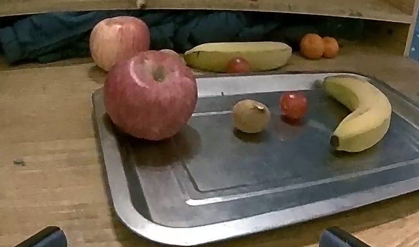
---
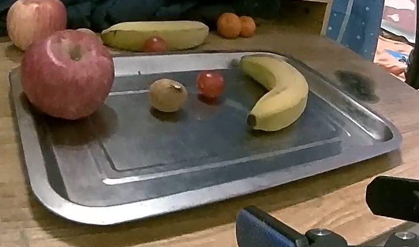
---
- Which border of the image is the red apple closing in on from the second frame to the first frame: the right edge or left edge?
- right edge
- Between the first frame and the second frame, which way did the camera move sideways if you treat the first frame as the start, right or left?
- right
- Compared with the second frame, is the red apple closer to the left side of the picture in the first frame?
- no
